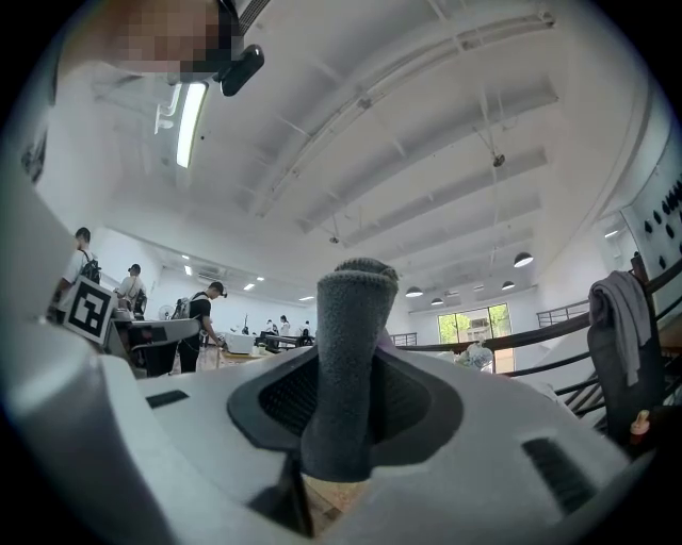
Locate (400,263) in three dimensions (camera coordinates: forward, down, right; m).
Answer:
(5.685, -0.172, 2.117)

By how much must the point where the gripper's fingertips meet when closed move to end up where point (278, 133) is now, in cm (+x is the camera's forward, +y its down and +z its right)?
(166.0, -193.6, -88.2)

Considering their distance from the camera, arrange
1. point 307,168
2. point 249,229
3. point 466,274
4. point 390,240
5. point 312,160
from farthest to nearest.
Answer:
point 466,274, point 390,240, point 249,229, point 307,168, point 312,160

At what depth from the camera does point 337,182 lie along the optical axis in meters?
2.786

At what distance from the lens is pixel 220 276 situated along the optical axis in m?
6.212

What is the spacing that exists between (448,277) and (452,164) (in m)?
5.129

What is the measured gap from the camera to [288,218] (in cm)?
369.7

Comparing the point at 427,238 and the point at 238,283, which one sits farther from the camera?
the point at 238,283

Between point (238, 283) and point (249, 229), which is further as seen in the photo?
point (238, 283)

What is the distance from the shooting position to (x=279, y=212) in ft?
11.377

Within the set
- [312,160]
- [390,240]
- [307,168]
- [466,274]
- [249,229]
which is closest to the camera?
[312,160]

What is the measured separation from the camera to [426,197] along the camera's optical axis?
3.102 m

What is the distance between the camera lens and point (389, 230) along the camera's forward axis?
4203 millimetres

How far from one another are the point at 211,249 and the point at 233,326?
473.0 cm

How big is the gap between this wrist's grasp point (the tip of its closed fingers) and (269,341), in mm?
3206

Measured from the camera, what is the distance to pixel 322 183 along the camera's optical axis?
2793 mm

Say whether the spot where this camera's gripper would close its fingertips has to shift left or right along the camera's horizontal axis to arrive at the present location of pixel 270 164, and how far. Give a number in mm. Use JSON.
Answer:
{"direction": "left", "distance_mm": 1155}

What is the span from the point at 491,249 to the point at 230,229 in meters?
7.379

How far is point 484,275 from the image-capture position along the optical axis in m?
5.268

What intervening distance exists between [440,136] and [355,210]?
87.62 inches

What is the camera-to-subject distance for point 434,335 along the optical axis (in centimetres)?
632.4

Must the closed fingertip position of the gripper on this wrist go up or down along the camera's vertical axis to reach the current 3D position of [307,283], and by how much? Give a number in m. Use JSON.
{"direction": "down", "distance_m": 0.363}

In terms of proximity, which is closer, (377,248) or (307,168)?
(307,168)

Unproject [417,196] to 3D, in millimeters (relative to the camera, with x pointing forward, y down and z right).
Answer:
(3100, -1543, 1606)

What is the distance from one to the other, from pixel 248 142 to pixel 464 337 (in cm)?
931.6

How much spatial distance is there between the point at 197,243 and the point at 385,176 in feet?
12.357

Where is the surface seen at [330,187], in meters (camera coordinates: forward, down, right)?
(2.898, -1.548, -0.220)
